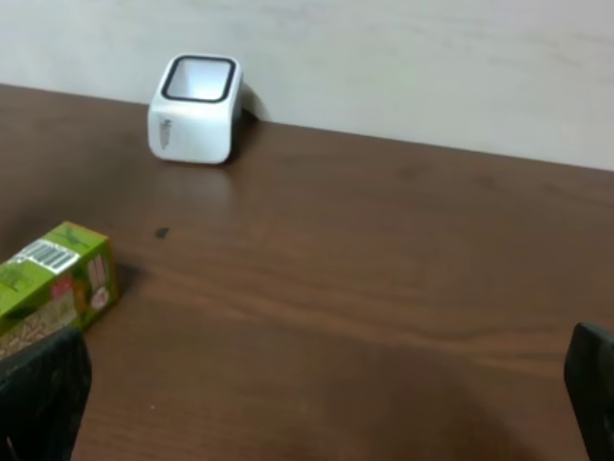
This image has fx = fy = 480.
Query: Should the end effector go left or right so it's aligned with the white scanner?
Result: left
Query: Ignoring left-right and up-down, how far ahead of the fingers along the gripper's axis is the white scanner, in centimetres?
Result: 40.4 centimeters
